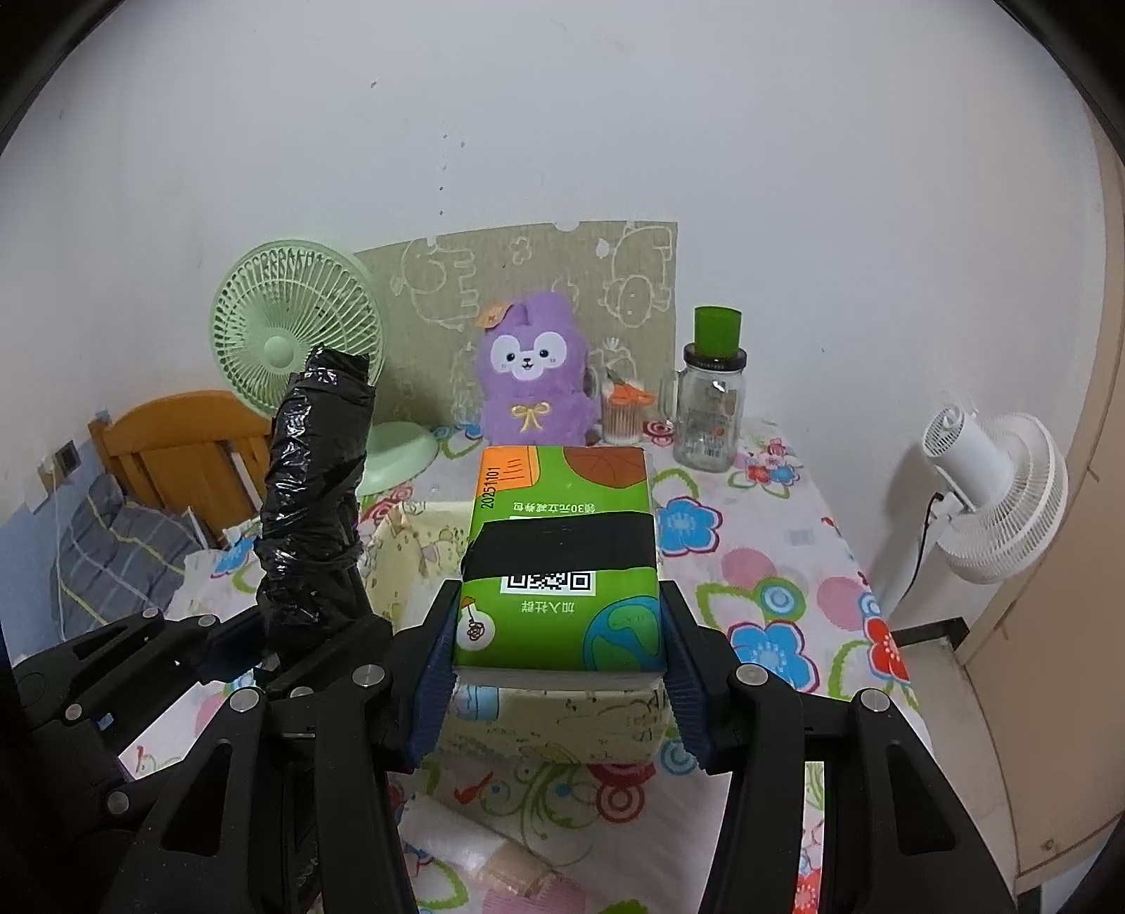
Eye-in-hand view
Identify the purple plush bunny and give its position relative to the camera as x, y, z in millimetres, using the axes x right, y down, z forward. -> -30, -144, 487
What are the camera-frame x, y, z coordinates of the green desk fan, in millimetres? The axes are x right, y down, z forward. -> -265, -177, 334
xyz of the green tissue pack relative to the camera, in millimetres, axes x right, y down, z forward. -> 0, 28, 103
